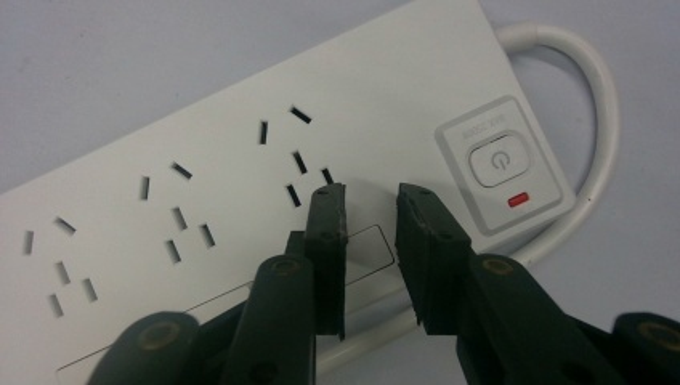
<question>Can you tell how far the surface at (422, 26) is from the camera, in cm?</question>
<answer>11.4 cm.</answer>
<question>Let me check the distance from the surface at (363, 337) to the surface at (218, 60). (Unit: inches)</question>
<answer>4.7 in.</answer>
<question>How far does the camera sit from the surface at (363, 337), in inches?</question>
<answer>4.7 in.</answer>
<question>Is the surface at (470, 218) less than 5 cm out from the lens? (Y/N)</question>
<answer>N.</answer>
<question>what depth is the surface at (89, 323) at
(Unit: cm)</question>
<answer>11.5 cm.</answer>
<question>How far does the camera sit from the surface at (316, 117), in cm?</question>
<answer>11.4 cm.</answer>
